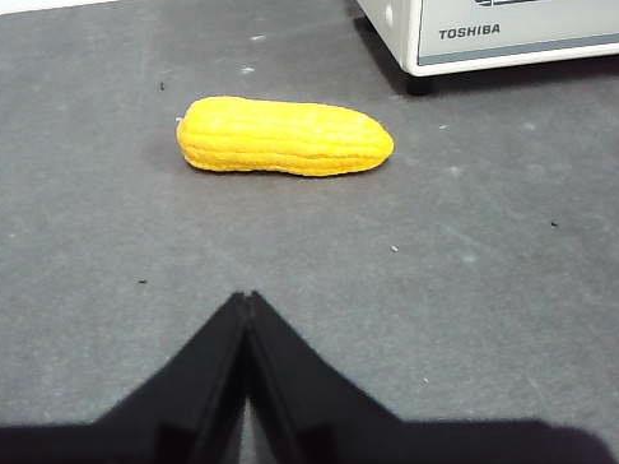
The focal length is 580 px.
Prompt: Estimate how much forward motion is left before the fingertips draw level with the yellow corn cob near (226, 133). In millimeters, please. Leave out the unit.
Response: 243

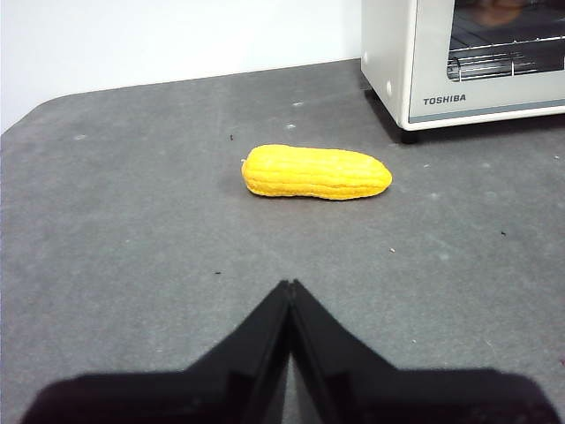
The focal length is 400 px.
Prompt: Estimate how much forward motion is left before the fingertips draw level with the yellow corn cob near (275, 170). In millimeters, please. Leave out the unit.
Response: 243

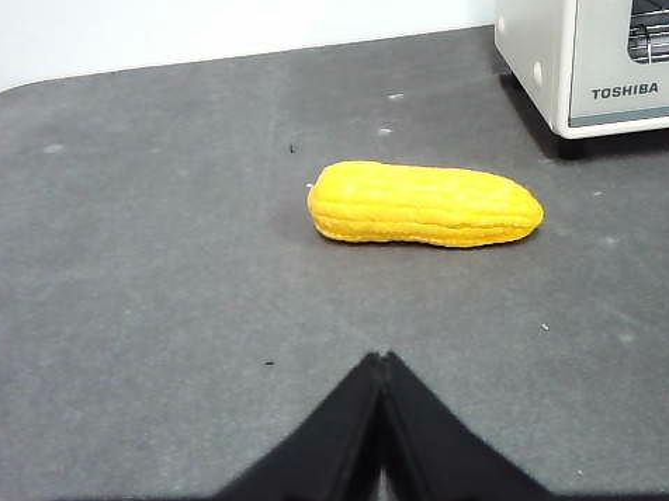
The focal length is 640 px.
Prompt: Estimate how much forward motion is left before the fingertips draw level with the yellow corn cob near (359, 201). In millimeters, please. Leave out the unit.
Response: 243

